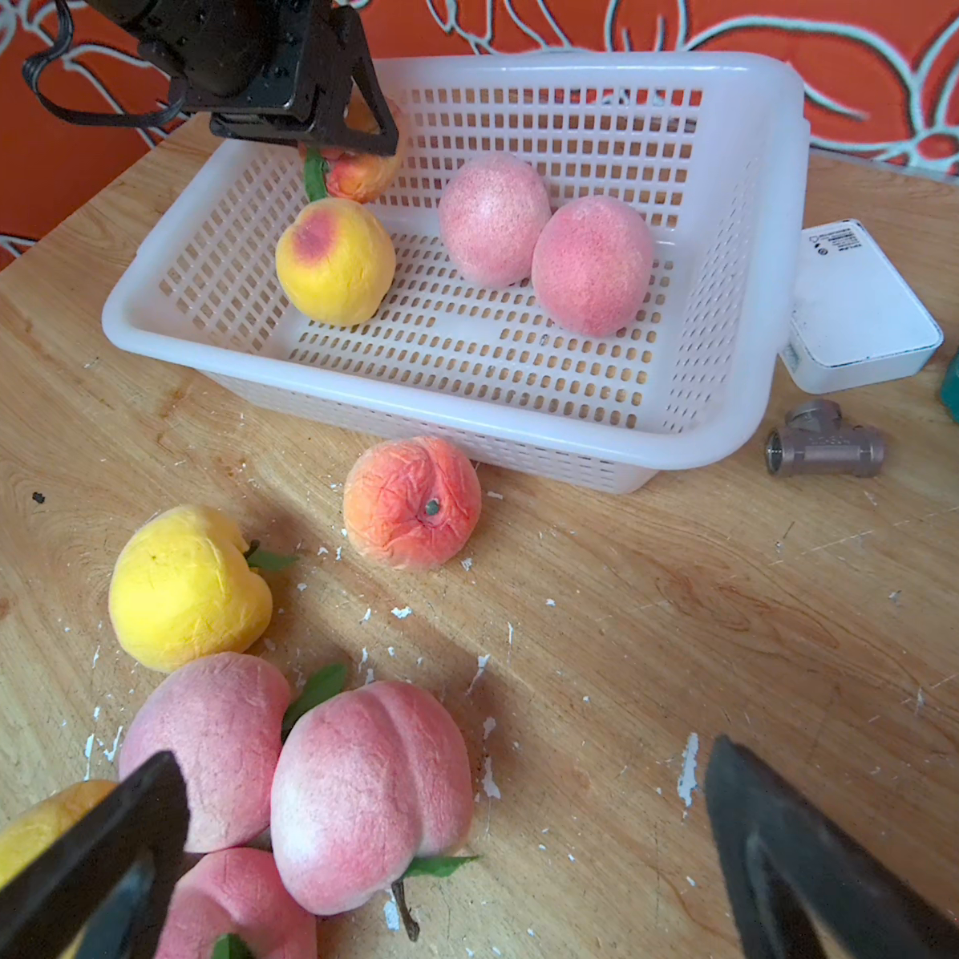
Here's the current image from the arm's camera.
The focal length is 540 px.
[request] Sweeping your eyes across from the right edge, would the brass fitting be seen after or before the midpoint?
[reply] Before.
[request] If I drag the brass fitting straight away from the yellow peach, which way does it move in the image, right or left?
[reply] Right.
